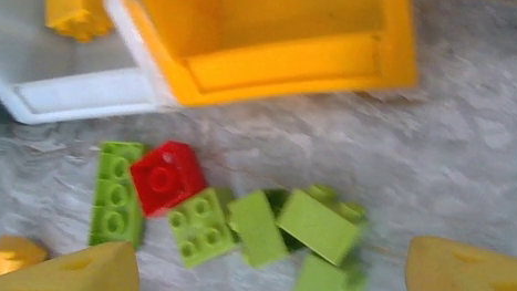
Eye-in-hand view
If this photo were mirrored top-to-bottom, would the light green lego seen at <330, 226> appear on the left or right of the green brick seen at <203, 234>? right
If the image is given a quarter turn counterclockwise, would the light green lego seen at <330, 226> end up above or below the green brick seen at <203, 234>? above
